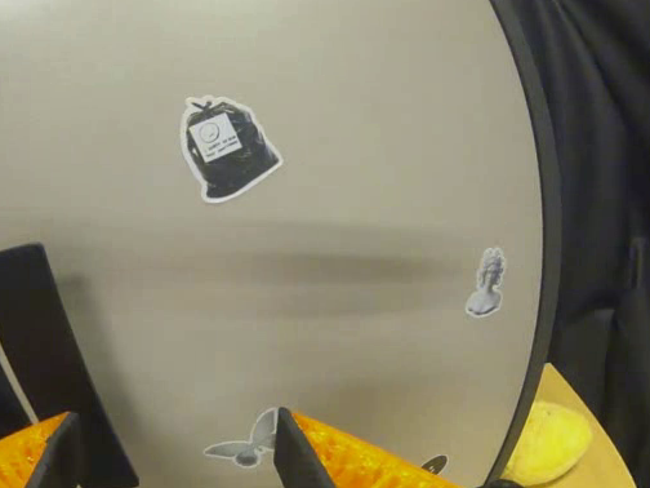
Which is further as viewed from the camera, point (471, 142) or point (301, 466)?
point (471, 142)

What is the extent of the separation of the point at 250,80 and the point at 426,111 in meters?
0.099

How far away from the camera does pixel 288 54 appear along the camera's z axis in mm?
197

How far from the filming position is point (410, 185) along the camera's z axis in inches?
9.04

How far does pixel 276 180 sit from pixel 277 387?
137 mm

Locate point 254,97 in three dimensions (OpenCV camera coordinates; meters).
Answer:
(-0.031, -0.084, 0.198)

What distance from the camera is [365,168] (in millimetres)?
221

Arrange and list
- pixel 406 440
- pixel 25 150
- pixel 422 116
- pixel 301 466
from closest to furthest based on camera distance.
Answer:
pixel 301 466 → pixel 25 150 → pixel 422 116 → pixel 406 440

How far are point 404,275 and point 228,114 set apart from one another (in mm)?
140

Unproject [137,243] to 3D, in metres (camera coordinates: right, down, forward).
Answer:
(-0.094, 0.000, 0.195)

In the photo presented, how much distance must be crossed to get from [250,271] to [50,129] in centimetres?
13.6

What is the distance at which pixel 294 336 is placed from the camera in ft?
0.760

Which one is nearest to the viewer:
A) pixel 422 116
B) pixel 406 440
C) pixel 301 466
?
pixel 301 466

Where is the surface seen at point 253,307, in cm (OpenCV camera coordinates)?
(-3.8, 3.9, 22.1)

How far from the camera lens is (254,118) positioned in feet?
0.656

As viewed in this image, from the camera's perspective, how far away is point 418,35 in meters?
0.212

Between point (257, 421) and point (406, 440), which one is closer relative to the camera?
point (257, 421)

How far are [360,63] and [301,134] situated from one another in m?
0.057

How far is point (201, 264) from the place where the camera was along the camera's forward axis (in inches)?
8.17

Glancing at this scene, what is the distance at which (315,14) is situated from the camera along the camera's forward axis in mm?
196

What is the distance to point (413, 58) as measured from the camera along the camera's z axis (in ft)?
0.703

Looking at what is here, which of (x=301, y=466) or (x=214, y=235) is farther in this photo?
(x=214, y=235)

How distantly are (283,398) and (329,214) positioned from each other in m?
0.127
